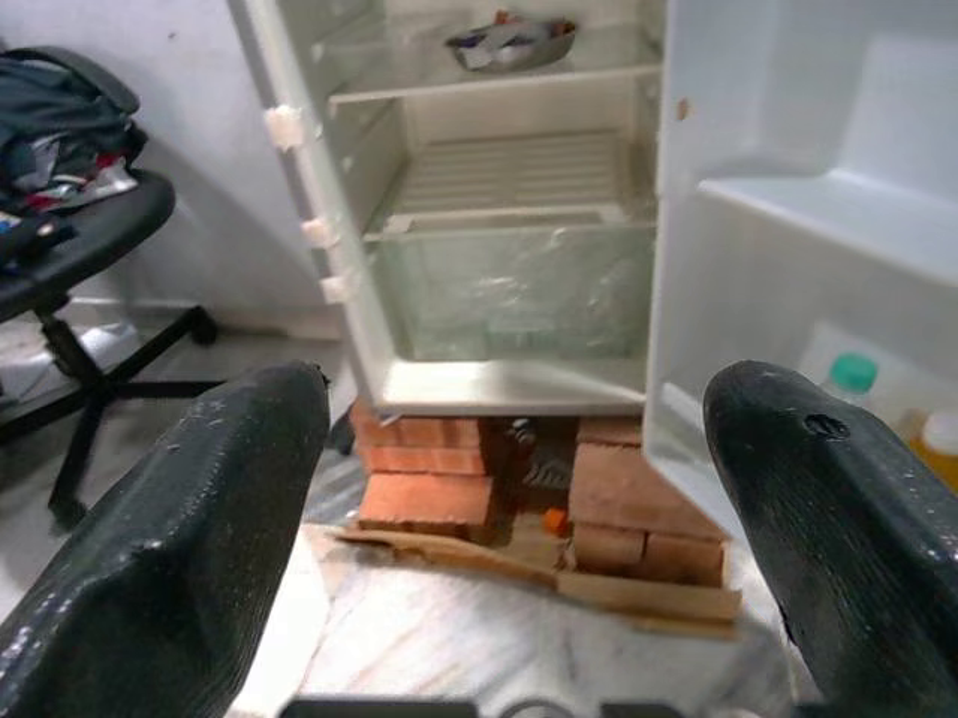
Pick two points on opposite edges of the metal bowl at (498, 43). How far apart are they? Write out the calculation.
Actual size ≈ 14.0 cm
Edge pixels: (446, 43), (572, 43)
Apparent size = 572 − 446 = 126 px
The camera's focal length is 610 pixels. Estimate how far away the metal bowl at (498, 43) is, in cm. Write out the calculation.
Depth = focal length × actual size ÷ apparent size = 610 × 14.0 ÷ 126 = 67.8 cm
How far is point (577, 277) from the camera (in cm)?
82.2
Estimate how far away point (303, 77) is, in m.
0.658
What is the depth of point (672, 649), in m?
0.821
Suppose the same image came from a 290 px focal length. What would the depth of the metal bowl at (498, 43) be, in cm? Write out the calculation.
Depth = focal length × actual size ÷ apparent size = 290 × 14.0 ÷ 126 = 32.2 cm
